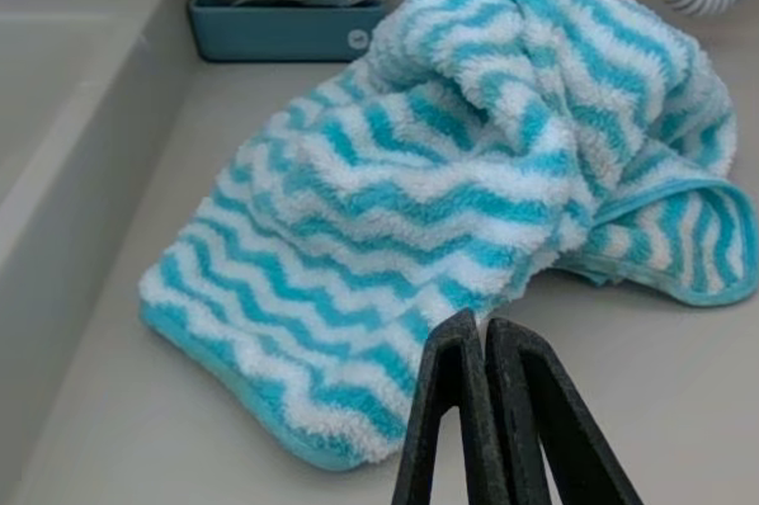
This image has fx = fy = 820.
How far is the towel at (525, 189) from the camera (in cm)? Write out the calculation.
Real span ≈ 20.7 cm
Endpoints: (280, 442), (679, 31)
Span in the image = √((679 − 280)² + (442 − 31)²) = 573 px
Depth = focal length × real span ÷ span in the image = 820 × 20.7 ÷ 573 = 29.6 cm
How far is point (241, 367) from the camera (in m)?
0.28
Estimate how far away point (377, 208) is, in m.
0.28
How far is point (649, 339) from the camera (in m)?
0.33
